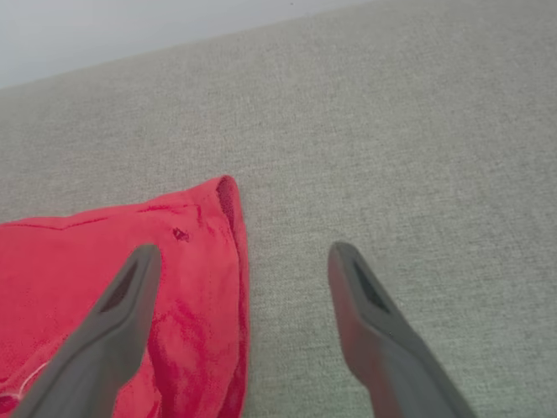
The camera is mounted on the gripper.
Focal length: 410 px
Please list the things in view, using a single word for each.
Cloth, surface, gripper
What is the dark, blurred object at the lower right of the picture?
A gripper finger
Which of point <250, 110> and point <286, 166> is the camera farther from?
point <250, 110>
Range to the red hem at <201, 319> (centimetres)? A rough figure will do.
~18 centimetres
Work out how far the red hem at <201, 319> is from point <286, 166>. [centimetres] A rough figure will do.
~10 centimetres
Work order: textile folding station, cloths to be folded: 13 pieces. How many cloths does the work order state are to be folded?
13 pieces
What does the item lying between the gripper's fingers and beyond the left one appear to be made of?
It appears to be made of soft woven or knitted fabric.
